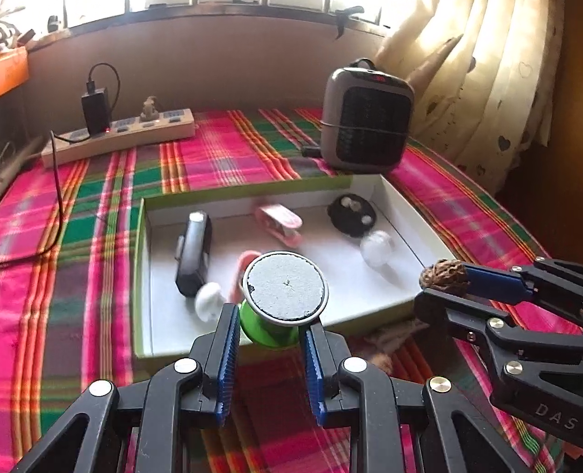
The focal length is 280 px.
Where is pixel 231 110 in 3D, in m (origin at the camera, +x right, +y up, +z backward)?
(-0.113, 0.247, -0.508)

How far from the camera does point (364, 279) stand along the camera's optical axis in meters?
0.228

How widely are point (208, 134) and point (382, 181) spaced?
10.83 inches

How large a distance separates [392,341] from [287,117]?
17.59 inches

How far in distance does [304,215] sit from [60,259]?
24.0 centimetres

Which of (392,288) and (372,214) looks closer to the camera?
(392,288)

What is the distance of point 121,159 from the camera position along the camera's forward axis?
0.334m

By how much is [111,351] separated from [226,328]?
11.8 centimetres

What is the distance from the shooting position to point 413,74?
0.498m

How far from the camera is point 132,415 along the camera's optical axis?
0.193ft

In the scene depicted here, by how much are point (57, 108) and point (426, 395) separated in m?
0.681

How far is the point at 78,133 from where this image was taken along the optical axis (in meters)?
0.341

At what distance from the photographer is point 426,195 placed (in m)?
0.353

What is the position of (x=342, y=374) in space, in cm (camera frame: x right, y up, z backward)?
(1.6, -4.1, -7.6)

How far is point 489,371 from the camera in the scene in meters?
0.083

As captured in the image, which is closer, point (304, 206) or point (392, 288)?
point (392, 288)

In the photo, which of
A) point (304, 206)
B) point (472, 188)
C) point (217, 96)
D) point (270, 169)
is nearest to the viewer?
point (304, 206)

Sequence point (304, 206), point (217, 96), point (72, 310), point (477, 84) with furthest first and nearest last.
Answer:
point (477, 84), point (217, 96), point (304, 206), point (72, 310)

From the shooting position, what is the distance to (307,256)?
23.9cm

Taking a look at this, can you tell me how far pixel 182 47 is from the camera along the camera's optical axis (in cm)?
43.1

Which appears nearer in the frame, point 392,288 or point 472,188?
point 392,288

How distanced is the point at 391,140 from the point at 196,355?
336mm

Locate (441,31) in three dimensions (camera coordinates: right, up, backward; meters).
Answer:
(0.344, 0.449, -0.439)
